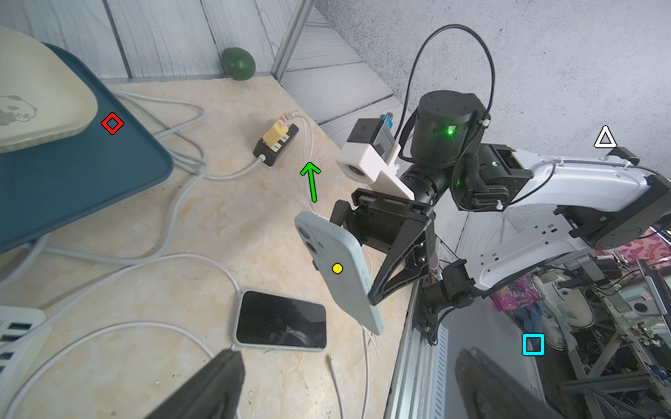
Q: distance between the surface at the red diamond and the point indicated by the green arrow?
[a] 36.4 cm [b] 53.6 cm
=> [a]
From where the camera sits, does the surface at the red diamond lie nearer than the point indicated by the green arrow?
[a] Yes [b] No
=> [a]
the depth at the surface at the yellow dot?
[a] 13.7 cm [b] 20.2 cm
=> [b]
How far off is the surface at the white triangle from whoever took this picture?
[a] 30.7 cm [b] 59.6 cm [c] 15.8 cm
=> [b]
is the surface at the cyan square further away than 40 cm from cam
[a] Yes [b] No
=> [a]
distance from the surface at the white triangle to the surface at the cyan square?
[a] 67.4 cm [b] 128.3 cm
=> [a]
